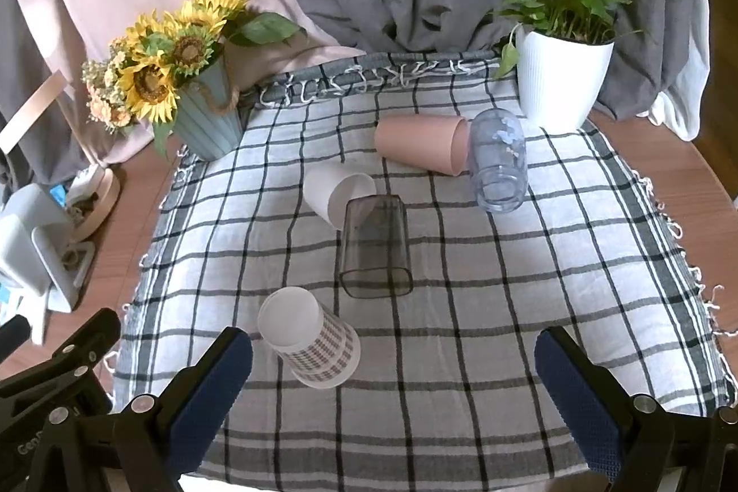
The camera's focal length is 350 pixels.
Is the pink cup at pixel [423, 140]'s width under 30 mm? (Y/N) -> N
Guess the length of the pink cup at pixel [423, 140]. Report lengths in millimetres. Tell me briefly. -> Maybe 116 mm.
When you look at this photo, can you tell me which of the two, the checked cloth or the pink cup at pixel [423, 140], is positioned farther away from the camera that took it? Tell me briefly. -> Farther: the pink cup
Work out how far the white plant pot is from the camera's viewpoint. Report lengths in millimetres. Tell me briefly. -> Maybe 381 mm.
